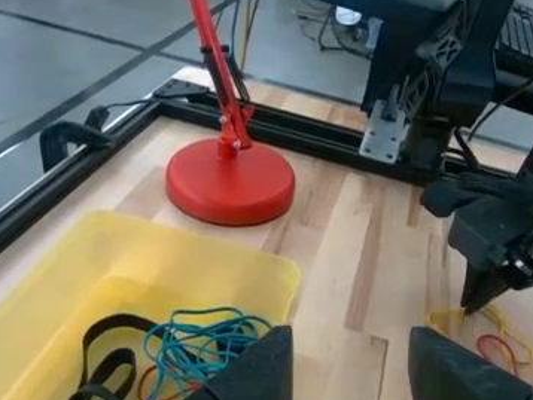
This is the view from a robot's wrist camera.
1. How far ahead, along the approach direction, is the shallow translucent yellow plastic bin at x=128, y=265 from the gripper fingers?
Around 31.0 centimeters.
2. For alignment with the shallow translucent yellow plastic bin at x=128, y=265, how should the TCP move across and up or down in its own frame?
Left 17.4 centimeters, down 9.4 centimeters.
